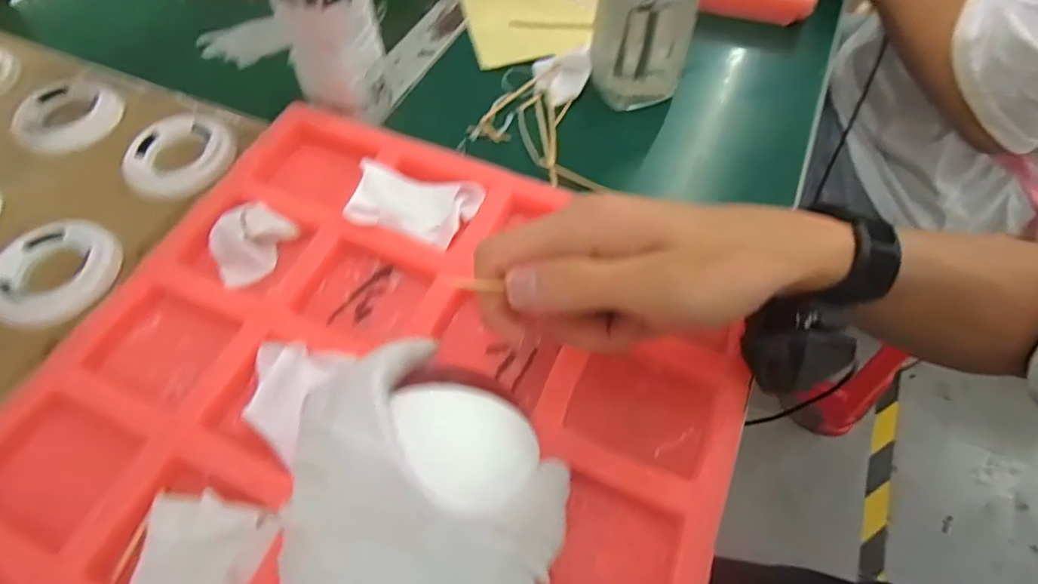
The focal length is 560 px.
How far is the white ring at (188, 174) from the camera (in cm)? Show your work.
Endpoints: (123, 157), (234, 157)
Real size ≈ 7.7 cm
Size in the image = 234 - 123 = 111 px
Depth = focal length * real size / size in the image = 560 * 7.7 / 111 = 38.8 cm
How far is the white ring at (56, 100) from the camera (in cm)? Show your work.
Endpoints: (16, 140), (115, 91)
Real size ≈ 8.2 cm
Size in the image = sqrt((115 - 16)^2 + (140 - 91)^2) = 110 px
Depth = focal length * real size / size in the image = 560 * 8.2 / 110 = 41.7 cm
